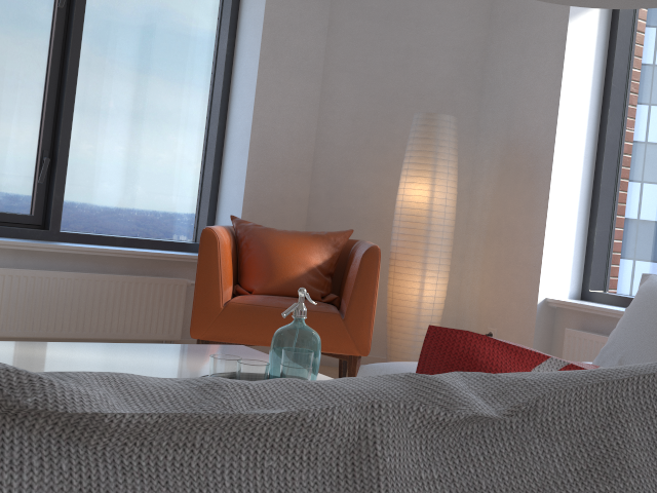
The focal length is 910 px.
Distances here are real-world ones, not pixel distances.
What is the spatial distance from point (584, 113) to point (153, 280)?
2602 mm

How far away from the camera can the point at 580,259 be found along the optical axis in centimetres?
509

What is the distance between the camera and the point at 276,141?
18.1ft

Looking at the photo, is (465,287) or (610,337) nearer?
(610,337)

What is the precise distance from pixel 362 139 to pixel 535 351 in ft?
16.8

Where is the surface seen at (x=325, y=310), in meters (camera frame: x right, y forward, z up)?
(-0.01, 4.42, -0.31)

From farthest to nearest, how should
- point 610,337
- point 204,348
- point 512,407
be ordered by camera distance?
1. point 610,337
2. point 204,348
3. point 512,407

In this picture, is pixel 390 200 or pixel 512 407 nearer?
pixel 512 407

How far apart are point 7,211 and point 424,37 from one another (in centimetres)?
263

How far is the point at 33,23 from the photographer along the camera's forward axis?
203 inches

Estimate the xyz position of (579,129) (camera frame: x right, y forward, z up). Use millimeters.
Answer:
(1399, 5001, 649)

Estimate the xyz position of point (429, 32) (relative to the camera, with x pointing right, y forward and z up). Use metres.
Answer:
(0.62, 5.50, 1.31)

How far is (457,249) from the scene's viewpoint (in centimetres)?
548

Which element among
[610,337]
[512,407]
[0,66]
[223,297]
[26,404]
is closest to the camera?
[26,404]

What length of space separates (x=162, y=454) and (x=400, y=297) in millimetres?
4739

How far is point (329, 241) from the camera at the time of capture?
485 centimetres

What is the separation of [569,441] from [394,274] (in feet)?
15.3

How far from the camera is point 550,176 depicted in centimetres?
492

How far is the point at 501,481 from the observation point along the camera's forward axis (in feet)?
1.27

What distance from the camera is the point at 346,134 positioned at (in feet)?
18.4

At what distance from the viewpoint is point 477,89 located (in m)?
5.45

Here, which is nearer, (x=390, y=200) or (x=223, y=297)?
(x=223, y=297)

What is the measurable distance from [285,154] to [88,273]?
1.37 m
